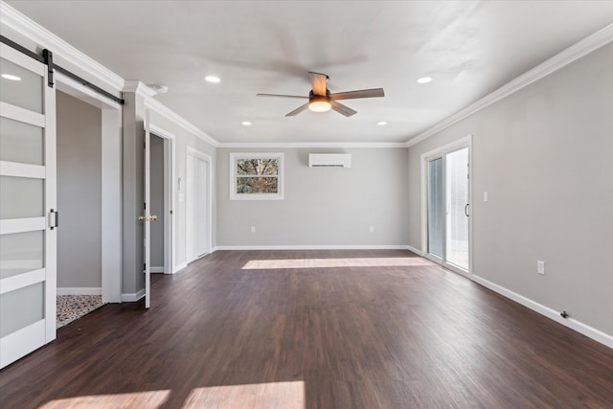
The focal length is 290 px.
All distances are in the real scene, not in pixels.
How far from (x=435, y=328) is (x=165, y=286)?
3275 millimetres

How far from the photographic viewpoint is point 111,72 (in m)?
3.01

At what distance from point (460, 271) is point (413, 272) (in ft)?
2.28

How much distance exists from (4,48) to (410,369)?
138 inches

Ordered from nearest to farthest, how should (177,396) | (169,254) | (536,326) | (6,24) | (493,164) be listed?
(177,396) < (6,24) < (536,326) < (493,164) < (169,254)

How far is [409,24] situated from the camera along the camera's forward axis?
2.21 meters

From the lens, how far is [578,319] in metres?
2.54

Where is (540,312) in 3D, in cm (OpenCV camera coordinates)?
(233, 107, 292)

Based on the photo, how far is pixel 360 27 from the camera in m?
2.24

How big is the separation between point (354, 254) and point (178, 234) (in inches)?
135

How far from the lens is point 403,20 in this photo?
7.11ft

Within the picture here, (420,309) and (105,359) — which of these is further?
(420,309)

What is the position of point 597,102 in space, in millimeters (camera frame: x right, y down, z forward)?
(2355, -830, 2385)

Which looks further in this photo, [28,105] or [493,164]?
[493,164]

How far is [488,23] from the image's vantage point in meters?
2.19

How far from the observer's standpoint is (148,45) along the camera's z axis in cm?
250

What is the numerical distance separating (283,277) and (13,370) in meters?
2.88

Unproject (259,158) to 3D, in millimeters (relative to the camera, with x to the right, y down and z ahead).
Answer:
(-1088, -1055, 6754)

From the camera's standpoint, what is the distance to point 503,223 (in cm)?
353

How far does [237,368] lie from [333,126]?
421cm

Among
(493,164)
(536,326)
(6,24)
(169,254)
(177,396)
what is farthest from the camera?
(169,254)

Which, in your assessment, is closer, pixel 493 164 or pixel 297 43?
pixel 297 43

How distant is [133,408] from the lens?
1591mm
